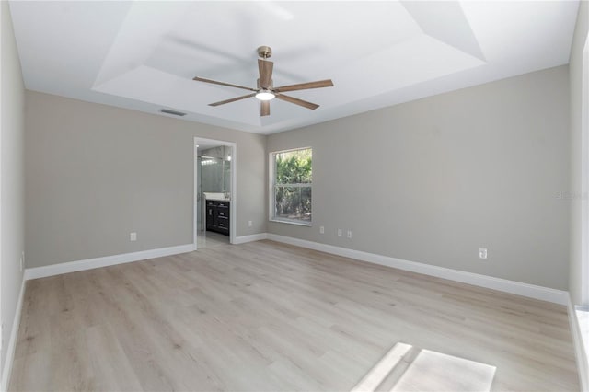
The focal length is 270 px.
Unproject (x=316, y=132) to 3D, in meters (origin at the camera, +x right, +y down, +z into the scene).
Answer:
(0.40, -1.18, 5.04)

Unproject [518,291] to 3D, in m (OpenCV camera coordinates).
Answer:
(2.37, 1.01, 2.90)

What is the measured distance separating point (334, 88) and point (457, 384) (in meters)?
3.31

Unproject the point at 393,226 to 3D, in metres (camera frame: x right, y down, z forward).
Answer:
(1.43, 0.45, 3.96)

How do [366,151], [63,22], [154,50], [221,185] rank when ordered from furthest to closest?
[221,185], [366,151], [154,50], [63,22]

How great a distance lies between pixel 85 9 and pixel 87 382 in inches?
95.6

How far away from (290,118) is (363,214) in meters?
2.02

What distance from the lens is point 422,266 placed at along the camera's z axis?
3.63m

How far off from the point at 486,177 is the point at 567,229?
2.78 ft

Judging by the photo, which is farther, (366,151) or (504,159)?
(366,151)

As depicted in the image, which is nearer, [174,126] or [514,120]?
[514,120]

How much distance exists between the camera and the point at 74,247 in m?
3.69

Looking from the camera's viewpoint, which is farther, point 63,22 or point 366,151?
point 366,151

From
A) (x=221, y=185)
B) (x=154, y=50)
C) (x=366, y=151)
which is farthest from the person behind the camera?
(x=221, y=185)

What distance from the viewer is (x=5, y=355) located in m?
1.58

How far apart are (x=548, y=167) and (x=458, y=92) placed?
1256 millimetres

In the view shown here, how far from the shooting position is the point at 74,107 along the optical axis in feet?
12.1

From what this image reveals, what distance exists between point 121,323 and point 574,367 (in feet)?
10.6

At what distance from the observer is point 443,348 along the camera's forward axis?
194 cm

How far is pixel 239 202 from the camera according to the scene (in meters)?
5.61

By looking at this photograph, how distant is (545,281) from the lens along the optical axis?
9.07ft

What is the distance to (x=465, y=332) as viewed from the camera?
2152 mm

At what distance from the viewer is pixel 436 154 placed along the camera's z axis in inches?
139
